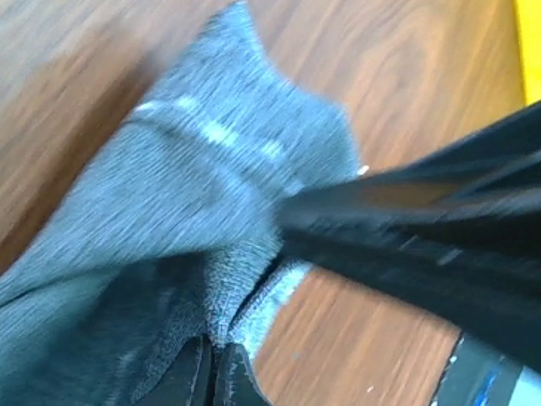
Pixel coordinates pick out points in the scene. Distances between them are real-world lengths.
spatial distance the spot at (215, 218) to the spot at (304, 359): 13.2 cm
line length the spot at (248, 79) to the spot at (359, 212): 5.4 cm
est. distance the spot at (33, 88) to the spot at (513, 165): 11.6 cm
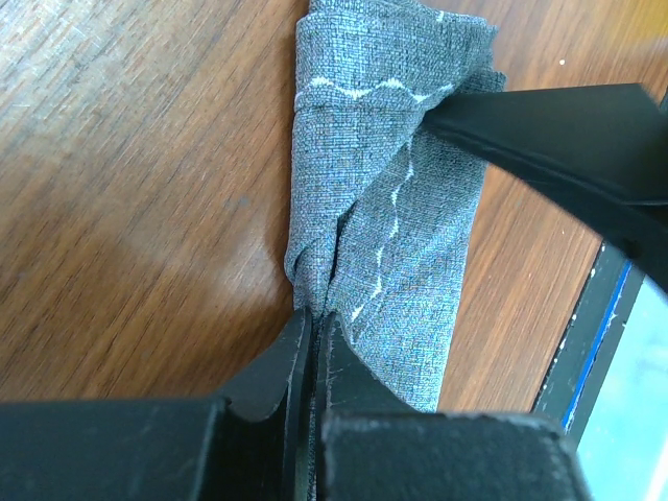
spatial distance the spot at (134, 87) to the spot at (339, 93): 5.6 cm
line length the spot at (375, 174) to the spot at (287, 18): 5.7 cm
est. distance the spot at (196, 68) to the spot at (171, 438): 11.1 cm
